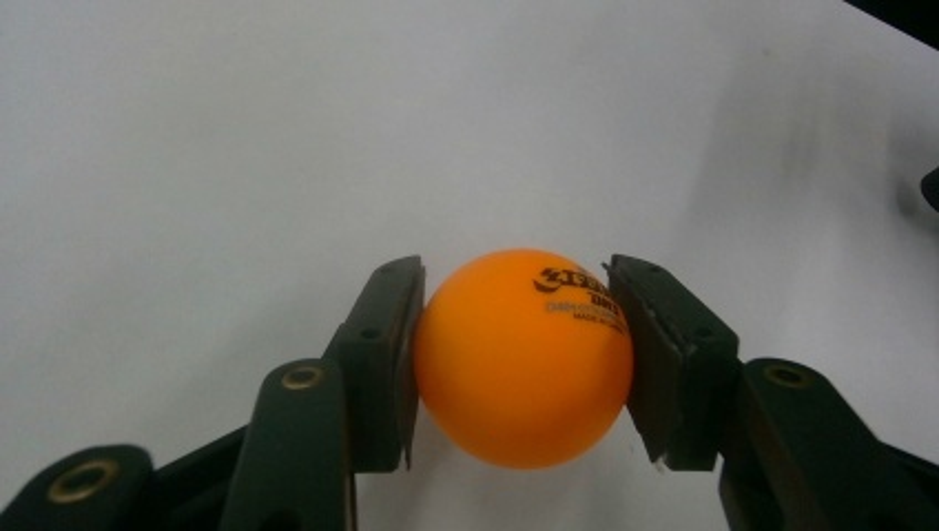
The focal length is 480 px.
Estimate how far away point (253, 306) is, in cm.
12.7
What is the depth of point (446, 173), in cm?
16.0
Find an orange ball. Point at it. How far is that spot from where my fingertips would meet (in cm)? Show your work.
Where the fingertips would meet: at (510, 297), depth ≈ 11.4 cm
Orange ball: at (523, 346), depth ≈ 6.8 cm
Ahead = object depth - fingertip depth = 6.8 - 11.4 = -4.6 cm
Right of the fingertips ≈ -0.2 cm
Down from the fingertips ≈ 0.4 cm
Total distance = sqrt(ahead^2 + right^2 + down^2) = sqrt((-4.6)^2 + (-0.2)^2 + 0.4^2) = 4.6 cm
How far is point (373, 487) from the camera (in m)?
0.113
